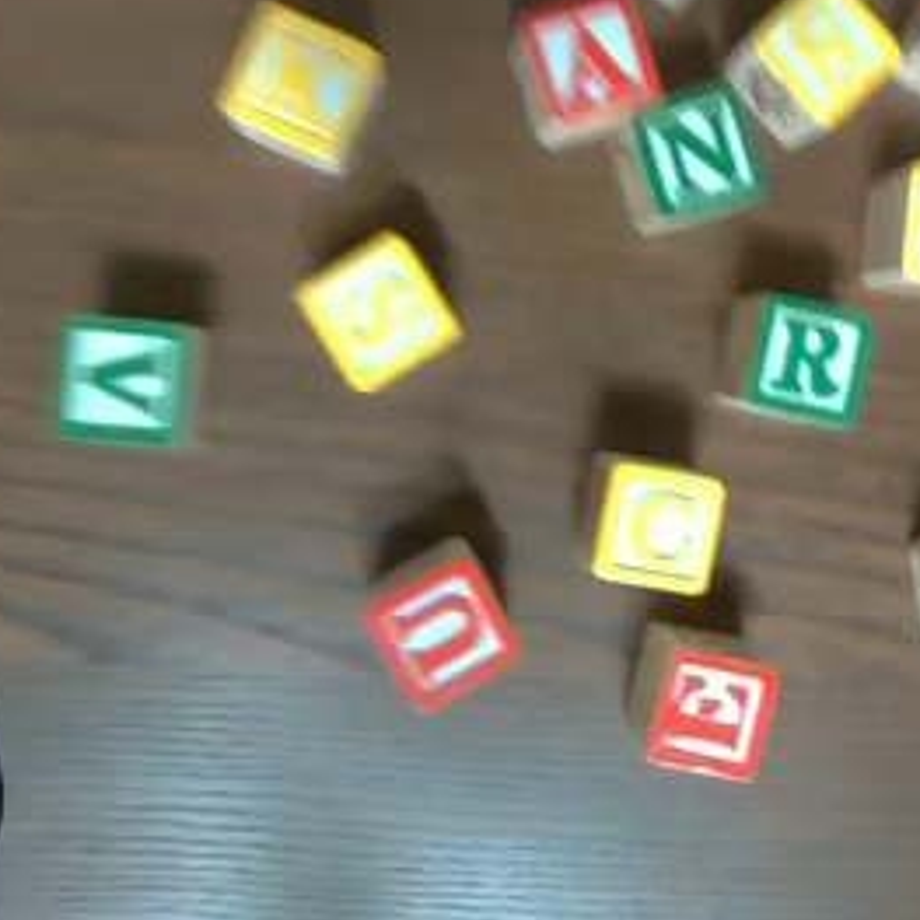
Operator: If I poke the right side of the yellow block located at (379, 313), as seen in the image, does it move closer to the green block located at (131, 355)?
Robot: yes
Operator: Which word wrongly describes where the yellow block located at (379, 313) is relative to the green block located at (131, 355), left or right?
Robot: left
